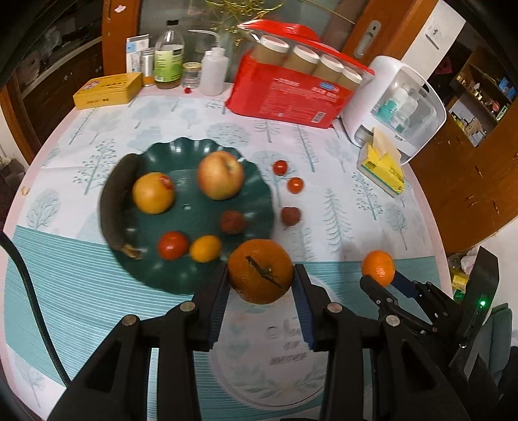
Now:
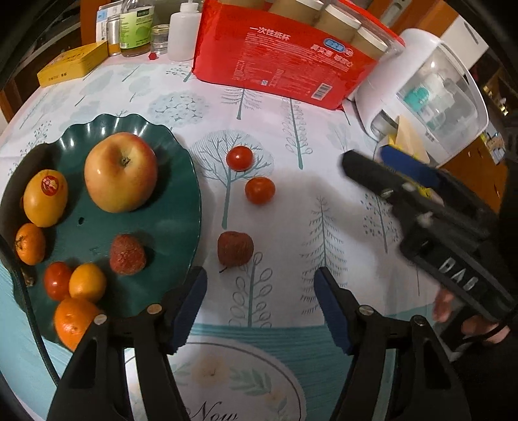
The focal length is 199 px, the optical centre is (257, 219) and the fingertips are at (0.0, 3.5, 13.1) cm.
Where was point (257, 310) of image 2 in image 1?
[307, 251]
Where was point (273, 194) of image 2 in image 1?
[302, 188]
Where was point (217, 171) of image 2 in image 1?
[268, 176]
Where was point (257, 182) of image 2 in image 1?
[294, 181]
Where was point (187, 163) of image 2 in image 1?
[255, 170]
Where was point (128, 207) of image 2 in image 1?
[231, 195]
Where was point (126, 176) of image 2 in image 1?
[232, 177]
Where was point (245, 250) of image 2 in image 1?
[297, 217]
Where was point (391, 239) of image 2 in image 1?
[378, 212]
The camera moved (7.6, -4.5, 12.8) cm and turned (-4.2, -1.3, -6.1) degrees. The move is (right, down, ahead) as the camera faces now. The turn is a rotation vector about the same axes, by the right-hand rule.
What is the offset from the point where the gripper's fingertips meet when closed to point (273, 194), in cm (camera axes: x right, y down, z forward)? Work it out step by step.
Same point in image 1: (302, 188)
Lens distortion: too large to triangulate
Depth by eye ≈ 19.2 cm
Right of the camera = (x - centre x) × depth / focal length = (273 - 257) × 19.2 / 199 = 1.5 cm
Down from the camera = (y - centre y) × depth / focal length = (194 - 219) × 19.2 / 199 = -2.4 cm
From the fingertips = (right, down, depth) - fingertips = (1.5, -2.4, 19.2) - (0.0, 3.5, 13.1) = (1.5, -5.9, 6.1) cm
Between the fingers? no
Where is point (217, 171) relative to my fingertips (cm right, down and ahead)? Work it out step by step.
Same point in image 1: (268, 176)
Lens distortion: small
Corrected for the turn = (268, 176) rotated by (4.2, 1.3, 6.1) degrees = (278, 162)
Shift in x = 278 - 217 = 61 px
Pixels from centre = 278 - 257 = 21 px
Depth = (focal length × move right - pixels from centre × move ahead) / shift = (199 × 7.6 - 21 × 12.8) / 61 = (1512.4 - 268.8) / 61 = 1243.6 / 61 = 20.4 cm
Right of the camera ≈ -4.3 cm
Down from the camera ≈ -5.1 cm
From the fingertips = (right, down, depth) - fingertips = (-4.3, -5.1, 20.4) - (0.0, 3.5, 13.1) = (-4.3, -8.6, 7.3) cm
Between the fingers? no
